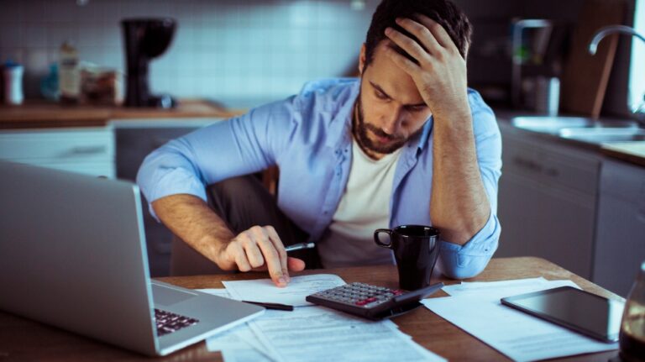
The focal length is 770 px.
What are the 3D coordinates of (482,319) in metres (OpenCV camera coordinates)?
(0.25, 0.21, 1.19)

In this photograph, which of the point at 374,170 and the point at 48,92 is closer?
the point at 374,170

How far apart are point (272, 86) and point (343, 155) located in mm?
2264

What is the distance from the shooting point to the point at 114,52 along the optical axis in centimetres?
389

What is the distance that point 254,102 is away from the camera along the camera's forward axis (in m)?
3.83

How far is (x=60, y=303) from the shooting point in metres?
1.07

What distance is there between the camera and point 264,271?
4.69 feet

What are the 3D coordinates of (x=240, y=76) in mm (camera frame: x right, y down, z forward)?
(-435, -557, 4062)

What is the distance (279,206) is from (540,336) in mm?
957

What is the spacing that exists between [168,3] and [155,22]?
0.51m

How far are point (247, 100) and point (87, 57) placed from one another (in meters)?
0.83

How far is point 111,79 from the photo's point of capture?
3617 mm

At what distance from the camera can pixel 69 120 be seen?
3.22 meters

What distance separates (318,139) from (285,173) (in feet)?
0.40

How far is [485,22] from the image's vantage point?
435 centimetres

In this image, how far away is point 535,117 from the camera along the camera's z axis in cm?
357

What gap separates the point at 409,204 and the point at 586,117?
2168 mm

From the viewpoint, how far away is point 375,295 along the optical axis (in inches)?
48.4

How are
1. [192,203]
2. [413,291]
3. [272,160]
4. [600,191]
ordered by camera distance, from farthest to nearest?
[600,191]
[272,160]
[192,203]
[413,291]

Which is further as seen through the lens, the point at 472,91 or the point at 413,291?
the point at 472,91

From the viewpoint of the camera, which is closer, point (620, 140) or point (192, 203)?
point (192, 203)

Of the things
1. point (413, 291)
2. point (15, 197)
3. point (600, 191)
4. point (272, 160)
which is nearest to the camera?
point (15, 197)

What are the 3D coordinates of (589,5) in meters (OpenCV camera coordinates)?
(1.29, -0.85, 3.71)
